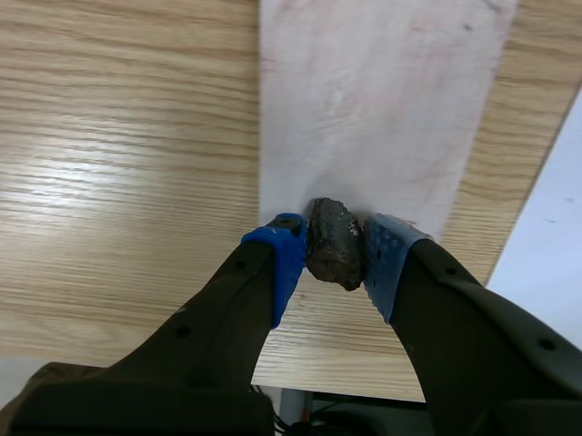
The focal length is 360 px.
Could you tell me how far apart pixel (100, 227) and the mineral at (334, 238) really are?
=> The mineral at (334, 238) lies at a distance from pixel (100, 227) of about 3.6 inches.
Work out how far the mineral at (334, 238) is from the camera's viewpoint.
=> From the viewpoint of this photo, the mineral at (334, 238) is 5.0 inches away.
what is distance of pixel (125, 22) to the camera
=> The z-distance from the camera to pixel (125, 22) is 3.9 inches.
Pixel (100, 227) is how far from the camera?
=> The camera sees pixel (100, 227) at a depth of 5.5 inches.
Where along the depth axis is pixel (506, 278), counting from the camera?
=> Pixel (506, 278) sits 5.5 inches from the camera.
